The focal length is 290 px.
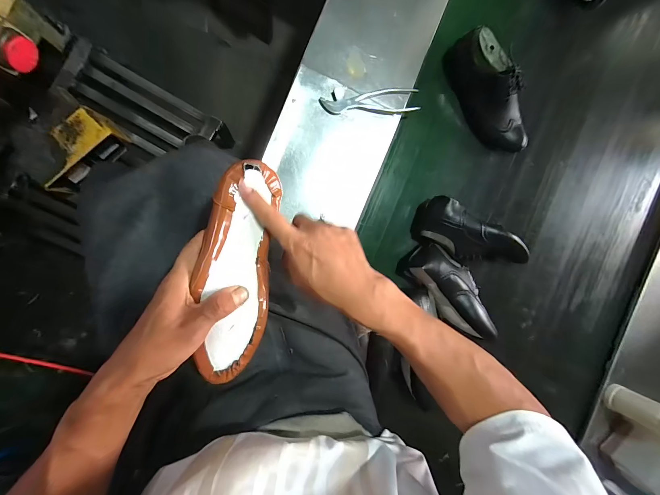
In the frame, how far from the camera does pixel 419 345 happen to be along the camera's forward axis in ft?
1.000

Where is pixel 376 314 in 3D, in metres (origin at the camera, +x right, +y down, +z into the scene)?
(0.049, 0.071, 0.310)

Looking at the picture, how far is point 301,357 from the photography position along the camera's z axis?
403 mm

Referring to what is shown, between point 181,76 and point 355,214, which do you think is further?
point 181,76

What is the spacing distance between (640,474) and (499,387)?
822 millimetres

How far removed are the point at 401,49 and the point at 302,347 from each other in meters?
0.605

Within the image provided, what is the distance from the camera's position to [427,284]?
62.7 cm

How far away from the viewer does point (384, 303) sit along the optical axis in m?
0.316

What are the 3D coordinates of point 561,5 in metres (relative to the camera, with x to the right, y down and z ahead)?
(0.539, -0.564, 0.682)

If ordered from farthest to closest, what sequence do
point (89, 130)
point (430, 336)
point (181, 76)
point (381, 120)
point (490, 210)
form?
point (181, 76) > point (89, 130) > point (490, 210) > point (381, 120) > point (430, 336)

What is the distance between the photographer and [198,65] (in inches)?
46.59

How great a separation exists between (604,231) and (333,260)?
81.8cm

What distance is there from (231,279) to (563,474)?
1.144 ft

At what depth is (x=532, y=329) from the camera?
73.6 centimetres

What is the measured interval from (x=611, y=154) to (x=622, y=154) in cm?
3.6

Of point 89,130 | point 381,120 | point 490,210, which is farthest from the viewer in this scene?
point 89,130

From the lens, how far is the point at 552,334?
0.746 metres

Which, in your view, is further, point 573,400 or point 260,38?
point 260,38

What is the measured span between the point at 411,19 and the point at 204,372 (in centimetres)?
73.3

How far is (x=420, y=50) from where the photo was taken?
0.601 metres

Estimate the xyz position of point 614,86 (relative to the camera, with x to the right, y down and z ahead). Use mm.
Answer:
(710, -400, 730)

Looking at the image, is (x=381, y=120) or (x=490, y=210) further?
(x=490, y=210)

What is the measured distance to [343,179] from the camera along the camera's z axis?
0.599 metres
